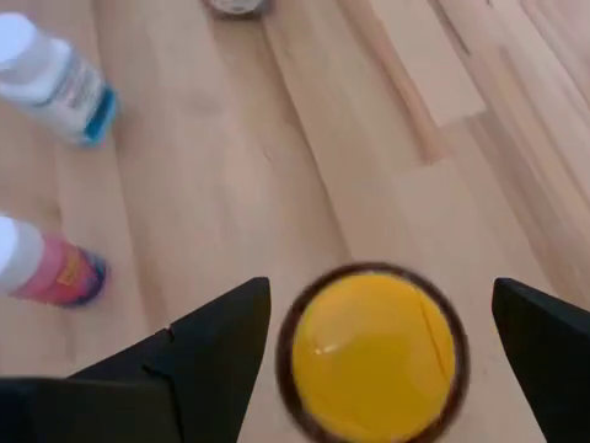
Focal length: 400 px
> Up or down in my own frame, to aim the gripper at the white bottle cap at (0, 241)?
Move down.
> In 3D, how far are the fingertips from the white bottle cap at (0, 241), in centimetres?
Close to 20cm.
